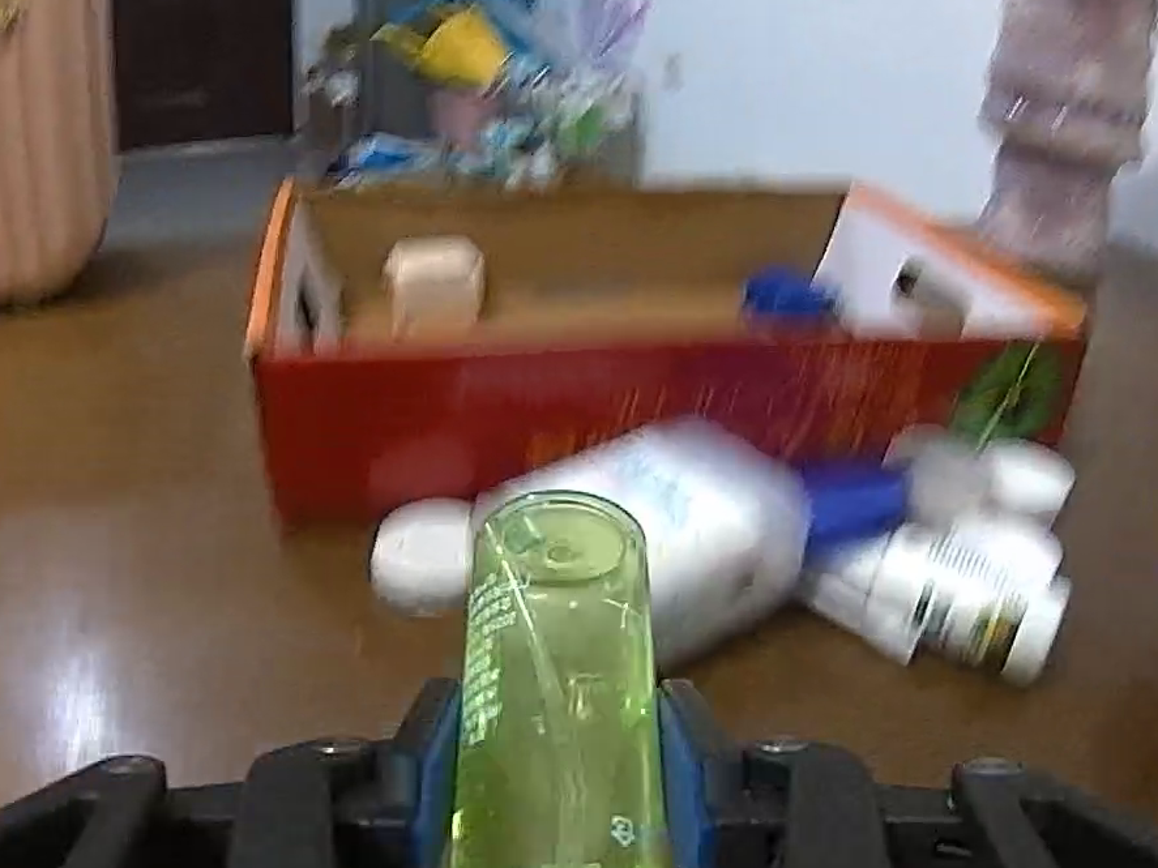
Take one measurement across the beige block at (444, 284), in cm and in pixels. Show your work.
True size ≈ 5.0 cm
Edge pixels: (387, 290), (485, 280)
Size in the image = √((485 - 387)² + (290 - 280)²) = 99 px
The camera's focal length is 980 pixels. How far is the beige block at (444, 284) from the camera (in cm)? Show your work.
Distance from the camera = focal length · true size / size in the image = 980 · 5.0 / 99 = 49.5 cm
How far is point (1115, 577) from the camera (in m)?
0.33
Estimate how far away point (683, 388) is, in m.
0.33
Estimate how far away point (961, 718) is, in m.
0.26
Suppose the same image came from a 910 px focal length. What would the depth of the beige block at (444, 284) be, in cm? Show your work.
Distance from the camera = focal length · true size / size in the image = 910 · 5.0 / 99 = 46.0 cm
